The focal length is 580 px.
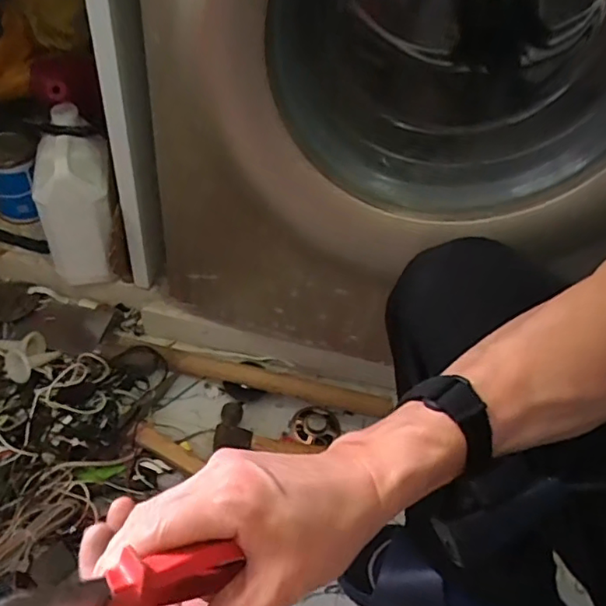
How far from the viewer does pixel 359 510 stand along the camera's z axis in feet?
0.960

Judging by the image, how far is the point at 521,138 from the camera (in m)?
0.644

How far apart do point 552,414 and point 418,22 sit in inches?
31.29

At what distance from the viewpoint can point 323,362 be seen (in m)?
0.903

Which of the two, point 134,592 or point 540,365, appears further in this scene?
point 540,365

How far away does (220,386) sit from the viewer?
88.0 cm

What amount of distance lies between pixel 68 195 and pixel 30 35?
0.962 feet

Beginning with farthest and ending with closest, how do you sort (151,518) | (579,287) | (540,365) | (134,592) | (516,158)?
1. (516,158)
2. (579,287)
3. (540,365)
4. (151,518)
5. (134,592)

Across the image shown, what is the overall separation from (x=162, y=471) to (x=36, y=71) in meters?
0.632

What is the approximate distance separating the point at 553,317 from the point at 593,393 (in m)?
0.049

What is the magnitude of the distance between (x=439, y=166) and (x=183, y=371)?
475 millimetres

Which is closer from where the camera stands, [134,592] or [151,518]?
[134,592]

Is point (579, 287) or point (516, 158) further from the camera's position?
point (516, 158)

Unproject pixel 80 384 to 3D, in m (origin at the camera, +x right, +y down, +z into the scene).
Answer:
(-0.321, 0.118, 0.798)

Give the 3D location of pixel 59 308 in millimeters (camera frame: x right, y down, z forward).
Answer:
(-406, 10, 925)

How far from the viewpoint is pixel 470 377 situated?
34.5cm

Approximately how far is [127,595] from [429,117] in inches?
37.69

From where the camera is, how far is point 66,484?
726mm

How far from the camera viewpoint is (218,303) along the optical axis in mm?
828

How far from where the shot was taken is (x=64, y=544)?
679mm

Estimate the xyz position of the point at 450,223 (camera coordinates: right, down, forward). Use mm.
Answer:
(149, -80, 620)

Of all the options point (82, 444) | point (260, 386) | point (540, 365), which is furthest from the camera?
point (260, 386)

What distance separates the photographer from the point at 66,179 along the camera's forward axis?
0.759 m
